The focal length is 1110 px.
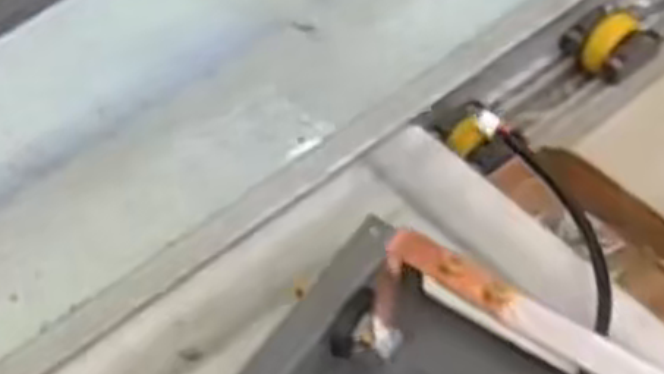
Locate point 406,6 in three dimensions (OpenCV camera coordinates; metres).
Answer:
(0.054, -0.131, 0.803)

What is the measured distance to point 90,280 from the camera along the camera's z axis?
2.179 feet

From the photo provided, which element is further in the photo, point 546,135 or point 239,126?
point 546,135

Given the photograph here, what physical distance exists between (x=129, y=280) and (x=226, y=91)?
16.0 centimetres

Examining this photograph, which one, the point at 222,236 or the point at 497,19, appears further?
the point at 497,19

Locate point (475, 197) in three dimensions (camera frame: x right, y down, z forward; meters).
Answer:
(0.090, 0.006, 0.713)

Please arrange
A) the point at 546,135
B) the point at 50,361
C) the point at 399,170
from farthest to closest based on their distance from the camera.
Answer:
the point at 546,135, the point at 399,170, the point at 50,361

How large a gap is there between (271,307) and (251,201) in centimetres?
7.7

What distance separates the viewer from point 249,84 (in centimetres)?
76.0

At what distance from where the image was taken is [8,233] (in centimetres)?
67.4

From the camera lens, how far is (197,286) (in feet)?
2.16

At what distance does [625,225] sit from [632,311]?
0.298 ft

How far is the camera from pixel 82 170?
2.326ft

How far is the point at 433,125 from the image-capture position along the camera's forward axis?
76.9 cm

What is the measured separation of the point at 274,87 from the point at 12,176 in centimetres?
18.7

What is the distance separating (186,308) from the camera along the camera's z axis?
2.129 ft

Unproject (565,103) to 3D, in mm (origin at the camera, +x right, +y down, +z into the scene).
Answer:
(168, -61, 821)

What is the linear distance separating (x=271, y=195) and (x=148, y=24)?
19.0 cm

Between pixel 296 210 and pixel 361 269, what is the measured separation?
11.8 centimetres

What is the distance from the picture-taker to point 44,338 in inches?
25.28

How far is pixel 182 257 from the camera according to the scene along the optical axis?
673 mm

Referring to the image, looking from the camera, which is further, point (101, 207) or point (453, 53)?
point (453, 53)

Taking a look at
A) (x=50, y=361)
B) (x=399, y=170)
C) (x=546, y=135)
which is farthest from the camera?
(x=546, y=135)
